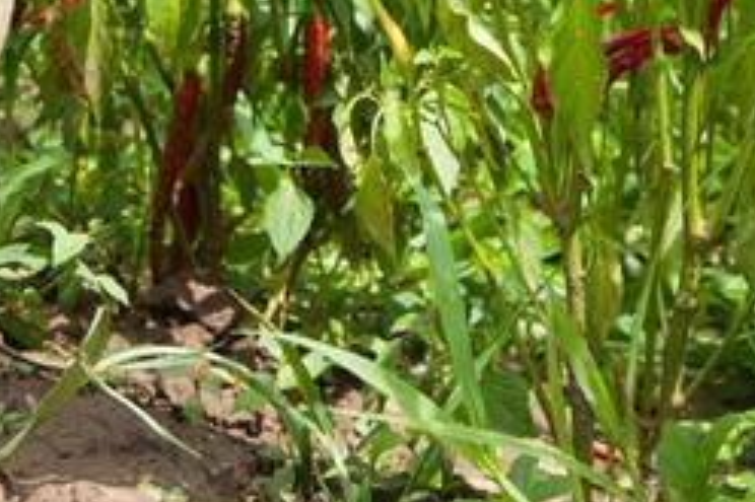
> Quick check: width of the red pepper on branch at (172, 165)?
Around 0.01m, I'd say.
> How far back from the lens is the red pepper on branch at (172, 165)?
It's roughly 1.89m from the lens.
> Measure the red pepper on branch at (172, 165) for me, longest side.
Estimated 0.09m.
